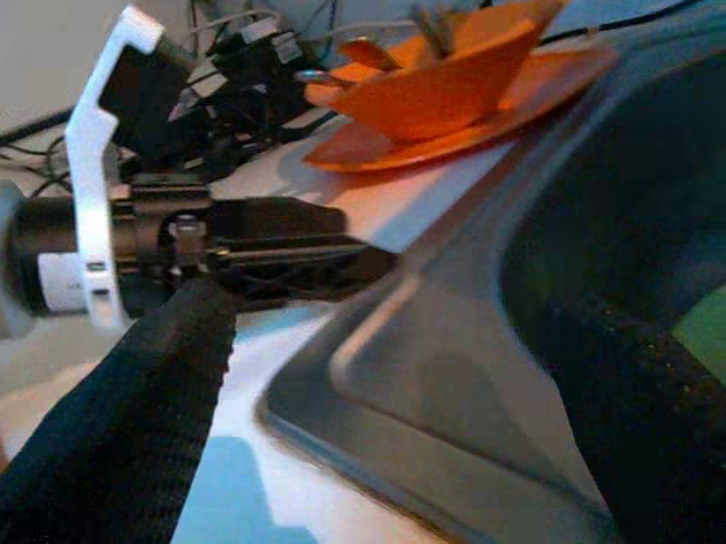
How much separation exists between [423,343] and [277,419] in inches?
2.25

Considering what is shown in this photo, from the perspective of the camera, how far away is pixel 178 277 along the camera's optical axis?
6.86 inches

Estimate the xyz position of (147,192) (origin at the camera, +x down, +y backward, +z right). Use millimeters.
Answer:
(-30, -174, -81)

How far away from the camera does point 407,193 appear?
0.288m

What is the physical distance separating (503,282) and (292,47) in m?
0.584

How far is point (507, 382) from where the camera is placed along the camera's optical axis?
140mm

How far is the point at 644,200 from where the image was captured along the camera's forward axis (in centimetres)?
32.7

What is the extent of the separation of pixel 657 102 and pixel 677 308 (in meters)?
0.153

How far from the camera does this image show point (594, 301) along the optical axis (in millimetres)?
87

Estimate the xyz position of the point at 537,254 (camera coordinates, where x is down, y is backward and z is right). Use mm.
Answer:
(-9, -230, 86)

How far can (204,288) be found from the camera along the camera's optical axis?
0.091m

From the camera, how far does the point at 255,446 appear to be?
6.18 inches

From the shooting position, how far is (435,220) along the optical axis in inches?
9.58

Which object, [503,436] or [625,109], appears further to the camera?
[625,109]

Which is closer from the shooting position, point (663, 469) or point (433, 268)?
point (663, 469)

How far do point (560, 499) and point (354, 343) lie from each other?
0.293 ft

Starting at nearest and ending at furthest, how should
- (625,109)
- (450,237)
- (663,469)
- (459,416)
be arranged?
(663,469)
(459,416)
(450,237)
(625,109)

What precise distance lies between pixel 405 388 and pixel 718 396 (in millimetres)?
98

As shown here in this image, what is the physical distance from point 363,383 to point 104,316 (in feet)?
0.324

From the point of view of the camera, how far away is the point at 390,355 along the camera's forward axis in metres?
0.167

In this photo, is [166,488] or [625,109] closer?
[166,488]

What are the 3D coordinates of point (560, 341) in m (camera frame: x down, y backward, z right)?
(0.013, -0.091, 0.038)

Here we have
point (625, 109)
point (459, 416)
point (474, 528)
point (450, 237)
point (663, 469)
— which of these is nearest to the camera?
point (663, 469)
